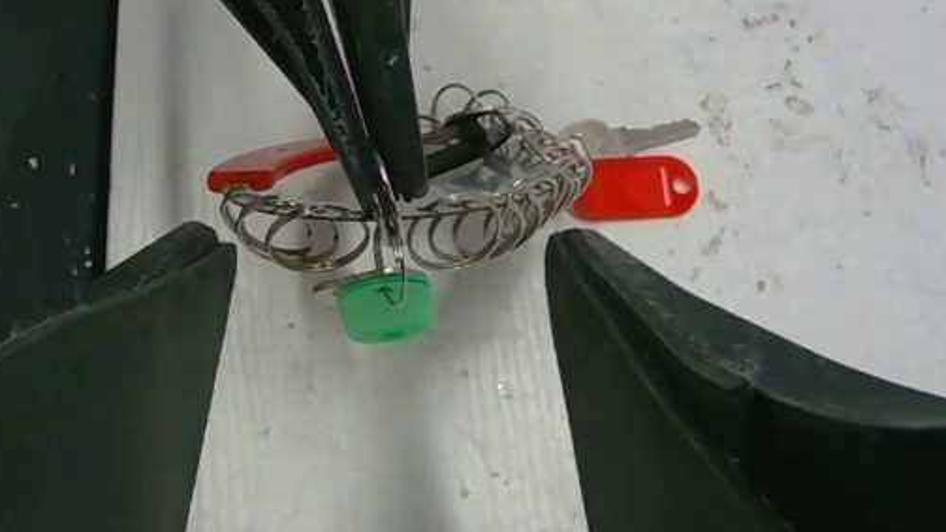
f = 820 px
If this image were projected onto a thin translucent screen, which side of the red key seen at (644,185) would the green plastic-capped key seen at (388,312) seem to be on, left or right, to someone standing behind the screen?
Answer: right
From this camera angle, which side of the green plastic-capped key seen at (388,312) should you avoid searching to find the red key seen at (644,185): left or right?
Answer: left
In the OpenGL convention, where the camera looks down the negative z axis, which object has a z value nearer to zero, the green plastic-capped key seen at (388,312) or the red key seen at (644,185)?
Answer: the green plastic-capped key
